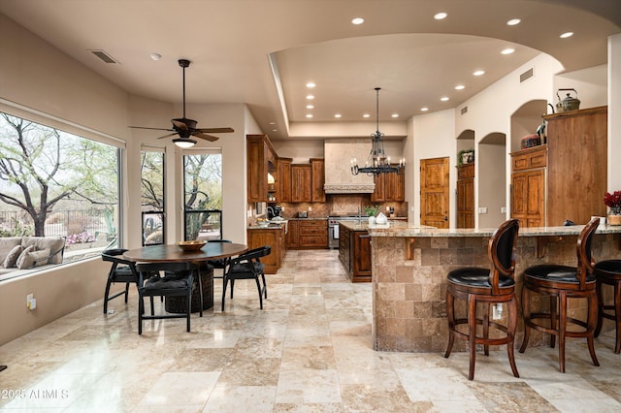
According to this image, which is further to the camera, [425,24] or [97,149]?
[97,149]

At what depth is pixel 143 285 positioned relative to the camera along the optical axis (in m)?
3.66

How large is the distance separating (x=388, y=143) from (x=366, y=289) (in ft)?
19.3

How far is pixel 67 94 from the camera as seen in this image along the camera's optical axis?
410cm

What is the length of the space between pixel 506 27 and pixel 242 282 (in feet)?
16.1

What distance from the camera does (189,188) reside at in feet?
20.2

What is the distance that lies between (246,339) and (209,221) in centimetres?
330

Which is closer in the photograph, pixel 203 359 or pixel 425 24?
pixel 203 359

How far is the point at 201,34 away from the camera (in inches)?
141

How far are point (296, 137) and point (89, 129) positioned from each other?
5680mm

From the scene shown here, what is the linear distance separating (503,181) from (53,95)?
7.46 m

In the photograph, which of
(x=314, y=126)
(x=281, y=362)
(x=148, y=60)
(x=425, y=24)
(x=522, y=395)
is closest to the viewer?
(x=522, y=395)

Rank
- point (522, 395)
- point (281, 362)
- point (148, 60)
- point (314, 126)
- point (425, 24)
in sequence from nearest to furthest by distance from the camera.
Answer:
point (522, 395) → point (281, 362) → point (425, 24) → point (148, 60) → point (314, 126)

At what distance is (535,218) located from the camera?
4.93 meters

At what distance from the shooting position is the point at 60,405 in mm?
2195

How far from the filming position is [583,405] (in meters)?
2.14

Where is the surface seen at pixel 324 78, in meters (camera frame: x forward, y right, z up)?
(5.86, 0.24, 2.19)

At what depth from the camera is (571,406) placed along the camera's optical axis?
2.13 m

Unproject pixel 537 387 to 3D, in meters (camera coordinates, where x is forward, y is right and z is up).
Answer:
(2.36, 1.55, -1.24)

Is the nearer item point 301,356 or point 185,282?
point 301,356

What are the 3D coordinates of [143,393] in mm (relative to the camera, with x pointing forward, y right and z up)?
(2332, -1133, -1265)

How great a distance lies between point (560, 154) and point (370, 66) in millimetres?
2893

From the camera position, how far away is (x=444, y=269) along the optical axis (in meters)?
2.97
